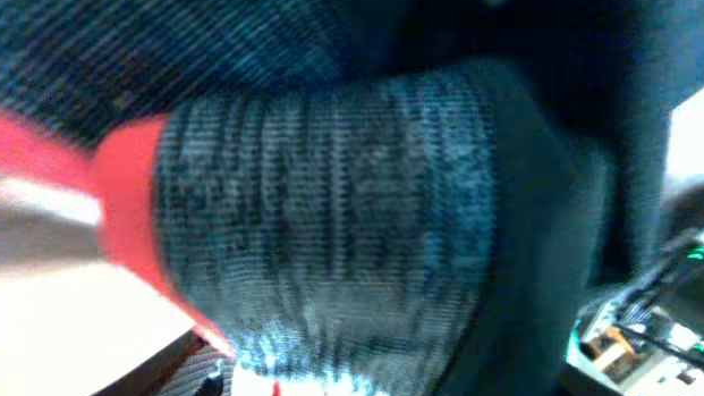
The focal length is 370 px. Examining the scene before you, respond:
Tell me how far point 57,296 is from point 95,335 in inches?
0.71

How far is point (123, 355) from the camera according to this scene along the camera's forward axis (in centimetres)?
11.0

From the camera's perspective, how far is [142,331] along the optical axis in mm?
109

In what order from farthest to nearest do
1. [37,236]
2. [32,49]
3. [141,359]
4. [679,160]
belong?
[679,160]
[141,359]
[37,236]
[32,49]

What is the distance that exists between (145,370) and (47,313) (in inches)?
1.95

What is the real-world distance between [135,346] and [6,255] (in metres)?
0.046

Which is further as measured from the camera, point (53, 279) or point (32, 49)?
point (53, 279)

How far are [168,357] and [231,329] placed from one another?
1.4cm

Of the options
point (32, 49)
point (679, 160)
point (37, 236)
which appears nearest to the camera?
point (32, 49)

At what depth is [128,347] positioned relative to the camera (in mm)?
109

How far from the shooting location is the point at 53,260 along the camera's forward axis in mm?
84

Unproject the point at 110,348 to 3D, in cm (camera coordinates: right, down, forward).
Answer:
(-7.0, 4.4, 10.6)

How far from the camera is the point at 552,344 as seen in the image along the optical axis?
60mm

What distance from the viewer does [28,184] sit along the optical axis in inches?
2.88

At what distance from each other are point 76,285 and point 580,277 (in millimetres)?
111

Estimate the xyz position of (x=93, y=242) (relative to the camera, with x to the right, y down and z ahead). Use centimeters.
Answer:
(-6.1, 1.0, 8.7)

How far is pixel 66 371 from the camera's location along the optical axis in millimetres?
103

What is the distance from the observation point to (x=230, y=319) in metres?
0.062

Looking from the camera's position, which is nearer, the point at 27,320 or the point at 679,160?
the point at 27,320

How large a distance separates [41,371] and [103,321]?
21 mm

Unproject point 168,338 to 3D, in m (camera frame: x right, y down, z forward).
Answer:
(-0.058, 0.044, 0.115)

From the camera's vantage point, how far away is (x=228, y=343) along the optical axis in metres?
0.066

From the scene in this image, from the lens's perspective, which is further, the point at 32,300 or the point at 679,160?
the point at 679,160
